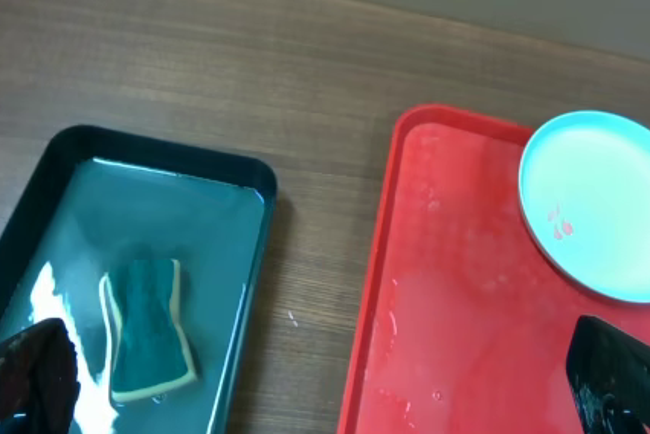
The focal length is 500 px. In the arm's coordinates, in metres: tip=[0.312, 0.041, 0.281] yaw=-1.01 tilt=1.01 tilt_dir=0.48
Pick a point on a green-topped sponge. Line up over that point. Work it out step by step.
Green-topped sponge: pixel (154, 369)
Going straight down, the gripper lands at: (268, 433)
Error right in the picture ~ -0.079 m
Error up in the picture ~ 0.036 m
Picture right, in the arm's axes = (cos(yaw), sin(yaw)) = (cos(-1.01), sin(-1.01)) = (0.532, -0.847)
Picture up, in the arm's axes = (-sin(yaw), cos(yaw)) = (0.847, 0.532)
Move = error right * picture right + error up * picture up = -0.079 * (0.532, -0.847) + 0.036 * (0.847, 0.532) = (-0.012, 0.086) m
Goal = tip + move = (0.312, 0.041) + (-0.012, 0.086) = (0.300, 0.127) m
Distance to move = sqrt((-0.012)**2 + 0.086**2) = 0.087 m
Lined up already (within 0.02 m)? 0.087 >= 0.02, so no
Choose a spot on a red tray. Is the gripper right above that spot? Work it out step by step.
Red tray: pixel (469, 312)
Going straight down, the gripper lands at: (268, 433)
Error right in the picture ~ 0.157 m
Error up in the picture ~ 0.090 m
Picture right, in the arm's axes = (cos(yaw), sin(yaw)) = (cos(-1.01), sin(-1.01)) = (0.532, -0.847)
Picture up, in the arm's axes = (-sin(yaw), cos(yaw)) = (0.847, 0.532)
Move = error right * picture right + error up * picture up = 0.157 * (0.532, -0.847) + 0.090 * (0.847, 0.532) = (0.160, -0.085) m
Goal = tip + move = (0.312, 0.041) + (0.160, -0.085) = (0.472, -0.044) m
Distance to move = sqrt(0.160**2 + (-0.085)**2) = 0.181 m
Lined up (within 0.02 m)? 0.181 >= 0.02, so no
